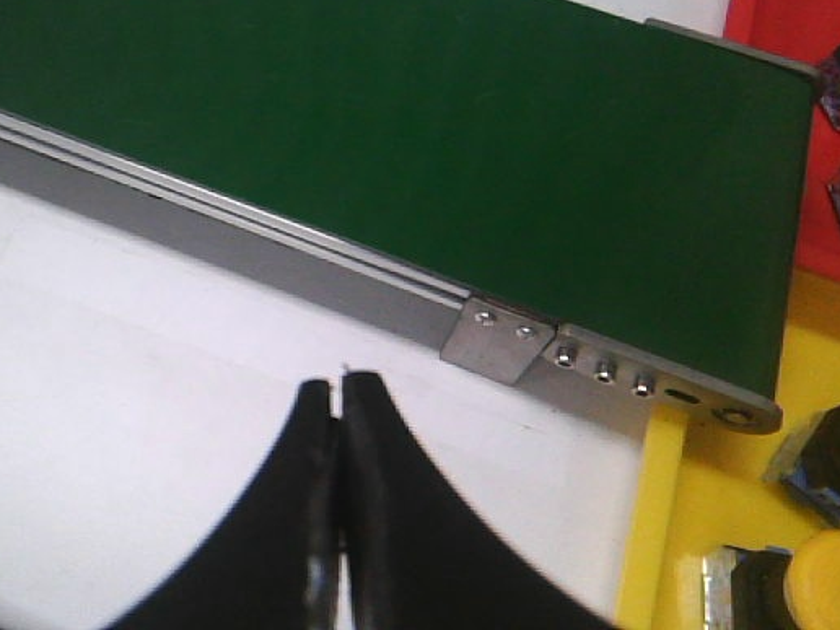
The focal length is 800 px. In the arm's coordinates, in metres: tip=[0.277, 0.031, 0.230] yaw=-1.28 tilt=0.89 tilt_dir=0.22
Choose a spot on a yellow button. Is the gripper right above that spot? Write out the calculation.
Yellow button: pixel (821, 585)
Where the gripper would land: (310, 595)
Gap right in the image ≈ 0.153 m
Gap up in the image ≈ -0.006 m
Image right, in the arm's axes = (cos(yaw), sin(yaw)) = (cos(-1.28), sin(-1.28)) = (0.287, -0.958)
Image up, in the arm's axes = (-sin(yaw), cos(yaw)) = (0.958, 0.287)
Move = gap right × image right + gap up × image up = 0.153 × (0.287, -0.958) + (-0.006) × (0.958, 0.287) = (0.038, -0.148) m
Target = tip + move = (0.277, 0.031) + (0.038, -0.148) = (0.315, -0.117) m
Distance to move = √(0.038² + (-0.148)²) = 0.153 m
Lined up (within 0.02 m)? 0.153 ≥ 0.02, so no
